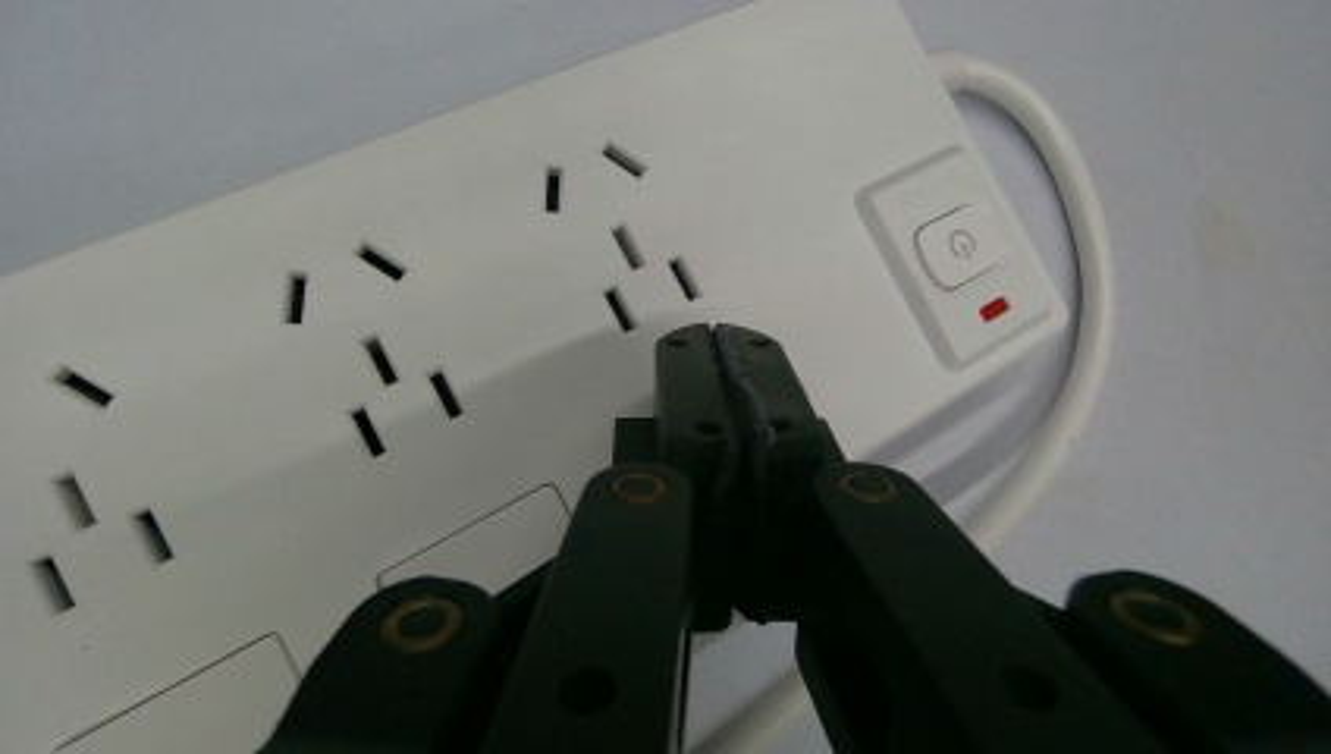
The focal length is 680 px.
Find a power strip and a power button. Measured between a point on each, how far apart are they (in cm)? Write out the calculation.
Power strip: at (324, 372), depth ≈ 10.4 cm
Power button: at (959, 243), depth ≈ 12.9 cm
Difference across the image ≈ 11.1 cm
Depth difference = 12.9 - 10.4 = 2.5 cm
Distance = sqrt(difference across the image^2 + depth difference^2) = sqrt(11.1^2 + 2.5^2) = 11.4 cm
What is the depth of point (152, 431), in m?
0.097
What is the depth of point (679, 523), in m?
0.068
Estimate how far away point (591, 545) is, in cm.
6.5
